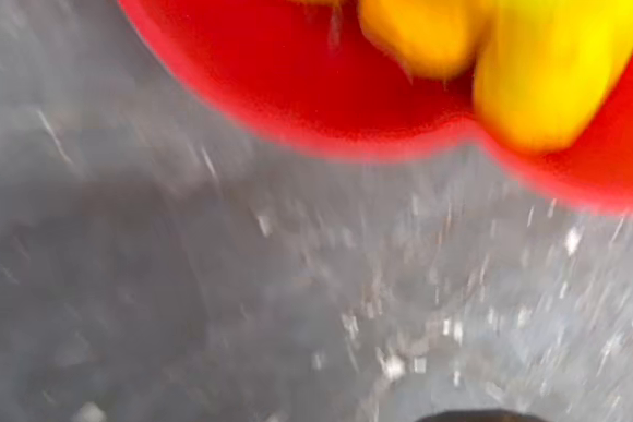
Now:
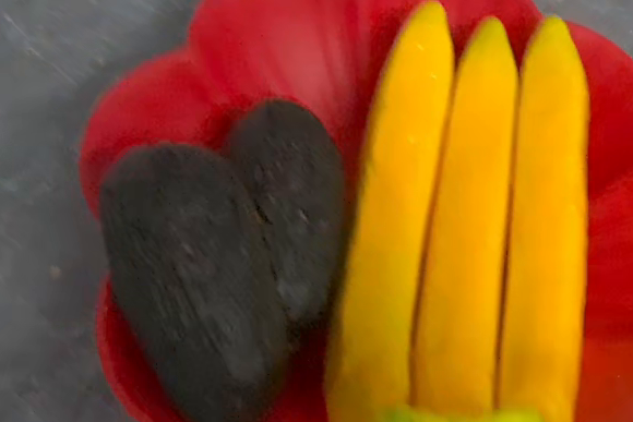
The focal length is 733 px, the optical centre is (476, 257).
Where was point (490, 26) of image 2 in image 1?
out of view
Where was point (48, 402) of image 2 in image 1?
out of view
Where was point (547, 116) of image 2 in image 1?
out of view
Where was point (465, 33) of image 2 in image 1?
out of view
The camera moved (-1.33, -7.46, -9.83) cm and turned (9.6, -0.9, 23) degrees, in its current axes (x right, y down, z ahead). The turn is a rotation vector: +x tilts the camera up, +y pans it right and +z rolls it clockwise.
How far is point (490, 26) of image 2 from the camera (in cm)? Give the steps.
Match in image 1: out of view, so can't triangulate
Depth by eye ~ 33.5 cm
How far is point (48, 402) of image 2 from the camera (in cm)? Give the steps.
Match in image 1: out of view, so can't triangulate
Depth by eye ~ 28.3 cm
